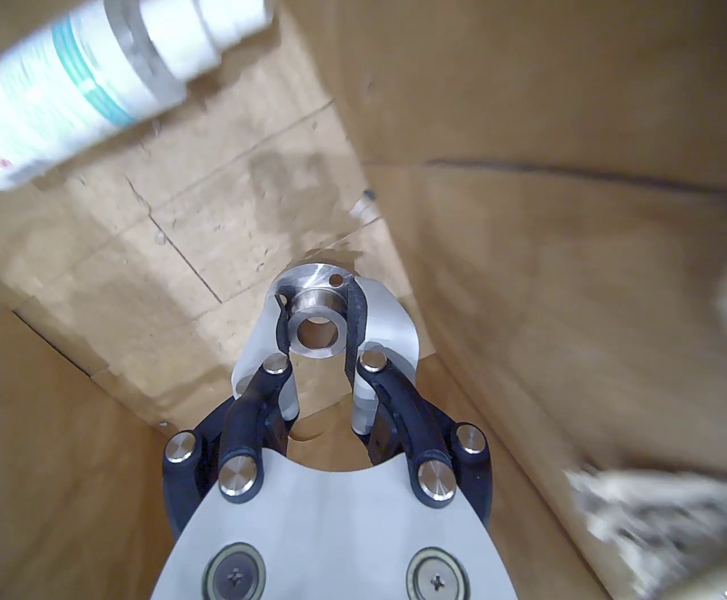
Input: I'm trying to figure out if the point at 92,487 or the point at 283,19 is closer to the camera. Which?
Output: the point at 283,19
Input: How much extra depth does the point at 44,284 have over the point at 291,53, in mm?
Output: 28 millimeters
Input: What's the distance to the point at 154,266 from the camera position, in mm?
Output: 152 millimeters
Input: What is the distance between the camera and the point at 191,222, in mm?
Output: 145 millimeters
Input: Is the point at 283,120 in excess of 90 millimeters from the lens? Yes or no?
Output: yes
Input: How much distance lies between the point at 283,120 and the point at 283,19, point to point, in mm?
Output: 41 millimeters
